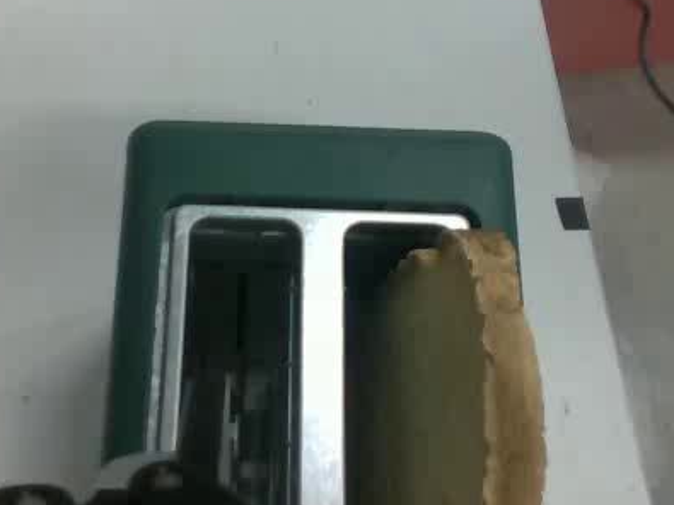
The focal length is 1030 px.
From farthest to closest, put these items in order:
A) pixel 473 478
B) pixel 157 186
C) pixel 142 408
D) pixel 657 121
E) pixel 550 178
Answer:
pixel 657 121 > pixel 550 178 > pixel 157 186 > pixel 142 408 > pixel 473 478

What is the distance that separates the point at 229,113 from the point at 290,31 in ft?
0.200

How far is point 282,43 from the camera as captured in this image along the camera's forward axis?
0.545m

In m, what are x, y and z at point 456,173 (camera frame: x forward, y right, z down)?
(0.333, 0.038, -0.026)

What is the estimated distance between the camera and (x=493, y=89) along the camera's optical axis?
0.544 meters

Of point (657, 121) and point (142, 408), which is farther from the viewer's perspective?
point (657, 121)

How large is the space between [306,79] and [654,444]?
27.30 inches

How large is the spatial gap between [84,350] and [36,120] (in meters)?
0.126

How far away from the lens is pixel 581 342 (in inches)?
19.33

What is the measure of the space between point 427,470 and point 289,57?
0.307m

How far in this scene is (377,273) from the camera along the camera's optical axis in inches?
13.49

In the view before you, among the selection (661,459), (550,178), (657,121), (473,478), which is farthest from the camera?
(657,121)

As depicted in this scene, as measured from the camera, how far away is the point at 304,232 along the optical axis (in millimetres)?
322

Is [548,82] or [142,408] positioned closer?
[142,408]

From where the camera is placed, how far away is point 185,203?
1.068ft

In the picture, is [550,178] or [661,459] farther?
[661,459]

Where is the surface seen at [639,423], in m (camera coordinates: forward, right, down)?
(1.083, 0.306, 0.174)

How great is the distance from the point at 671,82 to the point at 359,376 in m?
1.012

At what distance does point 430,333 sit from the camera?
29.5 cm

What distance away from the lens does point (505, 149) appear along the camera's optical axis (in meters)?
0.344

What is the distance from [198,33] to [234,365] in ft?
0.702

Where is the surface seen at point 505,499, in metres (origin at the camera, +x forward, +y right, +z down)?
(0.249, 0.040, 0.058)

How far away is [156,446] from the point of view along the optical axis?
29.5 cm
